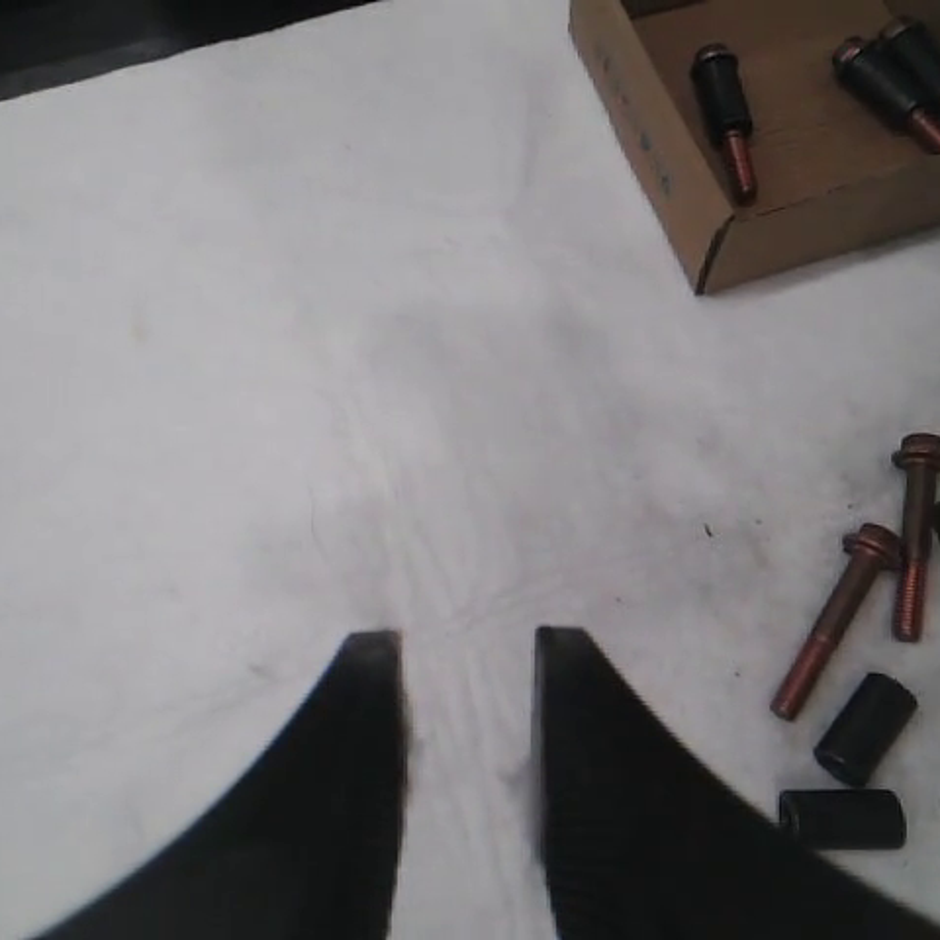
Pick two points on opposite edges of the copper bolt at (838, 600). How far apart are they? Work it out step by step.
Actual size ~ 6.7 cm
Endpoints: (776, 693), (886, 529)
Size in pixels = sqrt((886 - 776)**2 + (693 - 529)**2) = 197 px
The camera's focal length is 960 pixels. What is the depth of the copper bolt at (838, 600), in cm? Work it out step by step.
Depth = focal length * actual size / size in pixels = 960 * 6.7 / 197 = 32.6 cm
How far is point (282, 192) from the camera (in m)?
0.401
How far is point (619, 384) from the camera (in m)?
0.363
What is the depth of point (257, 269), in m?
0.387
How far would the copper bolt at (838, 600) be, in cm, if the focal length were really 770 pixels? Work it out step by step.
Depth = focal length * actual size / size in pixels = 770 * 6.7 / 197 = 26.2 cm
